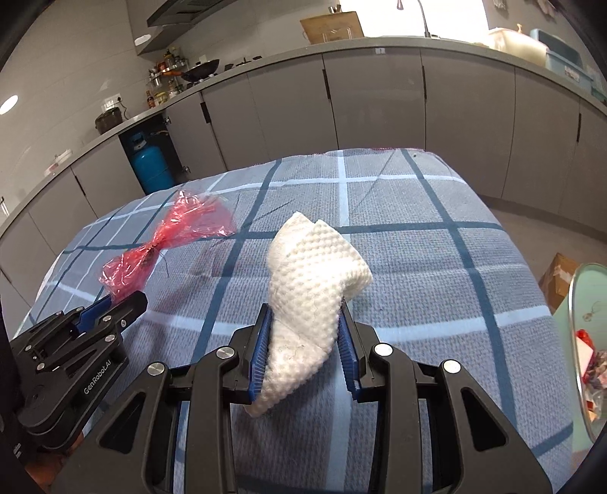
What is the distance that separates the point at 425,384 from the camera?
61 mm

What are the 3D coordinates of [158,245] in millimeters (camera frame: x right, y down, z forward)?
(-108, -3, 155)

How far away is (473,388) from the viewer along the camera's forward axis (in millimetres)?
49

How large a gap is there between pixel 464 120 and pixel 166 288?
111.8 cm

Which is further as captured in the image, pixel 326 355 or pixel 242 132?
pixel 242 132

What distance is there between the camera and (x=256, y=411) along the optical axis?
0.282ft

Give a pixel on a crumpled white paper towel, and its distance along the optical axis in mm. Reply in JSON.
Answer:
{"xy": [311, 274], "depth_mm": 110}

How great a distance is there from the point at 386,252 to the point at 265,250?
0.11m

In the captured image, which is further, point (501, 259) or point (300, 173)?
point (300, 173)

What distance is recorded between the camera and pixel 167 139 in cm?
155.1

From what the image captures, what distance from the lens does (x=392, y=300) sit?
154 mm

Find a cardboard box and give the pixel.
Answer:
(558, 277)

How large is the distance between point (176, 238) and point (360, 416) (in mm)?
174

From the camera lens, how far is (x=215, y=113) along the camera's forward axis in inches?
47.59

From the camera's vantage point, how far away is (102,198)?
1.08 metres

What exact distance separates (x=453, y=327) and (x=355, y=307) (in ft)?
0.24

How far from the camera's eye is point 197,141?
4.680ft

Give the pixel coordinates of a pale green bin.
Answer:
[586, 342]

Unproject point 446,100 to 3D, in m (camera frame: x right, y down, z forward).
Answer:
(0.599, -0.611, 0.677)

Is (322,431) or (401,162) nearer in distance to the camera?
(322,431)
